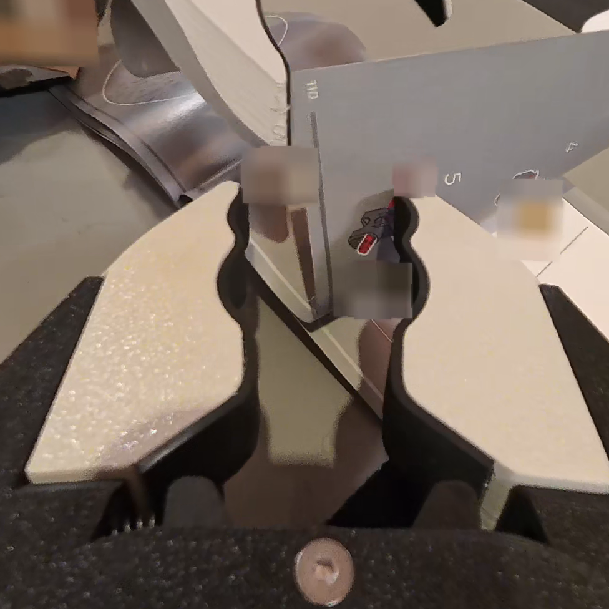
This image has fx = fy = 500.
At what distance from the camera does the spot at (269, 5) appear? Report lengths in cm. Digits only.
30.9
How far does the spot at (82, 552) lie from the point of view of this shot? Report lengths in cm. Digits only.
5.7
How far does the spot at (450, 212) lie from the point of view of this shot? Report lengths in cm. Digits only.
11.1
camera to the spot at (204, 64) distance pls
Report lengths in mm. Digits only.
112
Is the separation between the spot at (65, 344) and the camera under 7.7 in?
Yes
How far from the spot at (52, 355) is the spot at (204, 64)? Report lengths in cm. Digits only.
7.3
